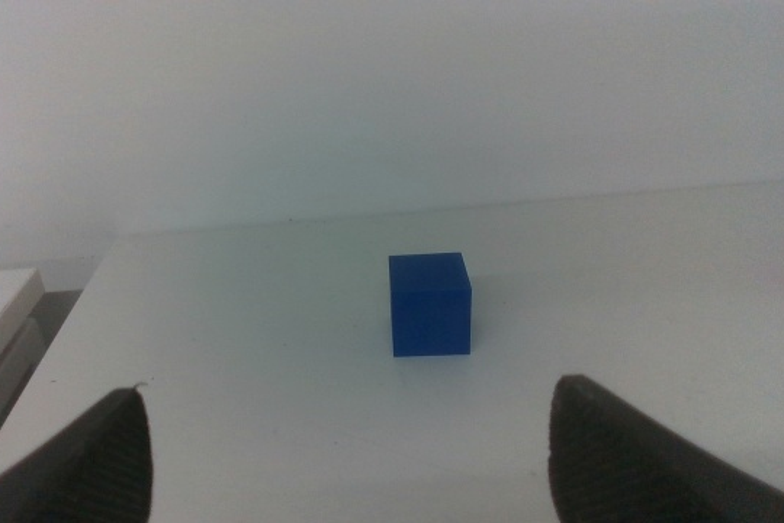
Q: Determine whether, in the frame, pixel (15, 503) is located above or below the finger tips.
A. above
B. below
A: B.
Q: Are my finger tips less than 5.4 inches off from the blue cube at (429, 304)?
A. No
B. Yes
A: A.
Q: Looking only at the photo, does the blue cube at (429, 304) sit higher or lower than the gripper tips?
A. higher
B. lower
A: A.
